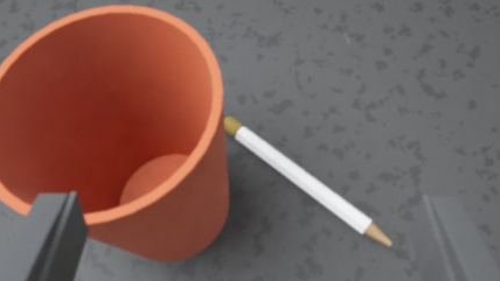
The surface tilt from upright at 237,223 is 90°.
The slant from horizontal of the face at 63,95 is 83°.
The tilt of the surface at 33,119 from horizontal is 83°.
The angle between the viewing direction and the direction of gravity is 27°.
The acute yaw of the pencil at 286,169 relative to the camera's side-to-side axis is 41°.
